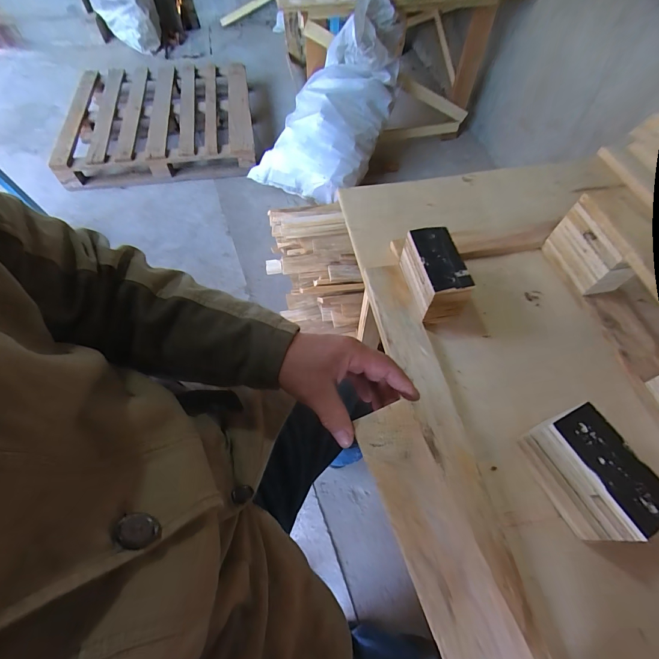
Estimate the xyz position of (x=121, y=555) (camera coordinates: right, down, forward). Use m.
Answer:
(-0.104, 0.113, 0.168)

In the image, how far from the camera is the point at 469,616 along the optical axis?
0.249 meters

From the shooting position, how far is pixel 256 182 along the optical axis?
5.114ft

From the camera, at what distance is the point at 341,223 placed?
45.42 inches

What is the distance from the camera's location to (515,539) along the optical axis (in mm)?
379

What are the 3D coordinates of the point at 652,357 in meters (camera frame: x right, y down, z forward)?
(0.456, 0.039, 0.475)

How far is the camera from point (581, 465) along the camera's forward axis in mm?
340

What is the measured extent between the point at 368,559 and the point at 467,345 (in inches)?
26.79

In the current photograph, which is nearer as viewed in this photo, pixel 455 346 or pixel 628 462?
pixel 628 462

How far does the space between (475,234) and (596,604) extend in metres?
0.519

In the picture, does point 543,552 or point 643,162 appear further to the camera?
point 643,162

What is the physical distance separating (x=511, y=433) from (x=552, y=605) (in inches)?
6.92

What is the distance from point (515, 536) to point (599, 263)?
0.392 metres

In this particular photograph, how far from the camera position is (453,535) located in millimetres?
271

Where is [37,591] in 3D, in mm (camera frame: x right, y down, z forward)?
(-120, 108, 138)

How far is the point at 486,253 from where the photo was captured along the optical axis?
23.16 inches

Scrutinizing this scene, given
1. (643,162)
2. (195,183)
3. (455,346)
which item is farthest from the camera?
(195,183)

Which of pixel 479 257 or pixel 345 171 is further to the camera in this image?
pixel 345 171

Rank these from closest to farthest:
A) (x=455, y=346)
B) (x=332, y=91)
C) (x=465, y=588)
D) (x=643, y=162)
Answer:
1. (x=465, y=588)
2. (x=455, y=346)
3. (x=643, y=162)
4. (x=332, y=91)

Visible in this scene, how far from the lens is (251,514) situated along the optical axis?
1.092 feet

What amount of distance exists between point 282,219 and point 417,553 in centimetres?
112.4

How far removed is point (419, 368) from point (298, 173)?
1.197 meters

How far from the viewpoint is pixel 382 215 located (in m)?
0.637
